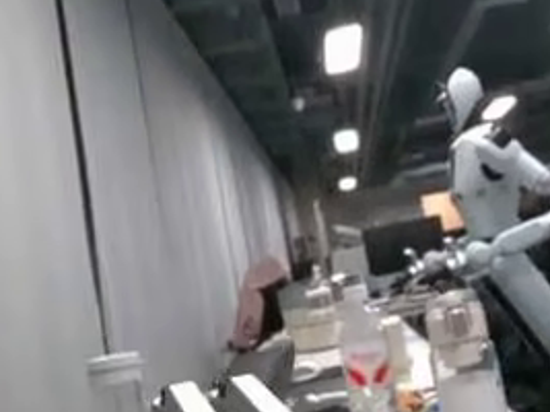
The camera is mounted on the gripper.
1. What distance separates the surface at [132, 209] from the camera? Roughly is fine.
3.73 m.
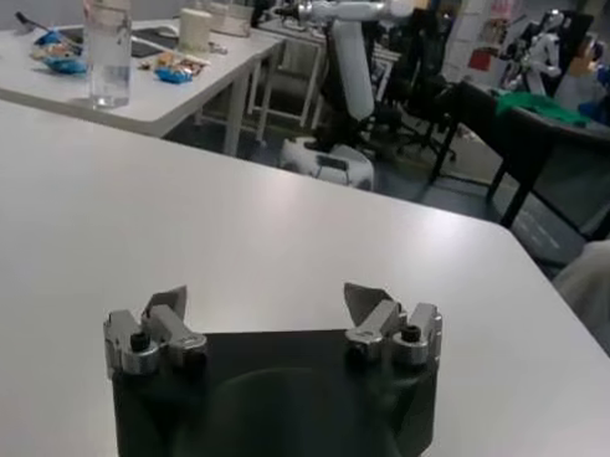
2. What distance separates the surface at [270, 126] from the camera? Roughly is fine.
3.63 m.
